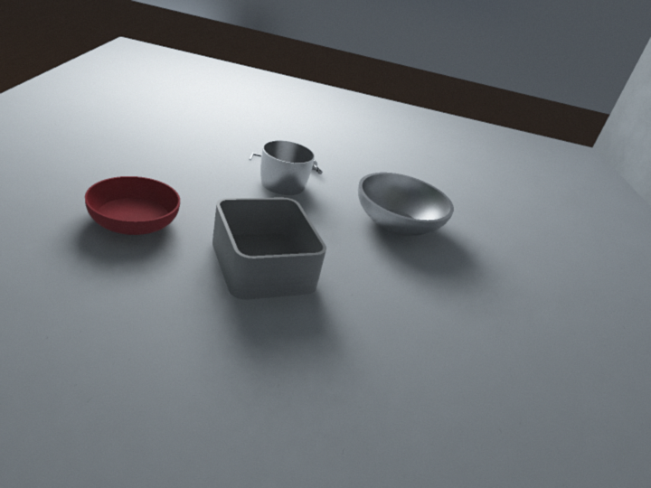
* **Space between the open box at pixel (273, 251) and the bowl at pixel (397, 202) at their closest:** 9.4 cm
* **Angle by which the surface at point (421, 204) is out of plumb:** 44 deg
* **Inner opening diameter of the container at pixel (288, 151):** 6.5 cm
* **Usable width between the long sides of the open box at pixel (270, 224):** 8.4 cm
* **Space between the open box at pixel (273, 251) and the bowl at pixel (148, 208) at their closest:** 4.1 cm
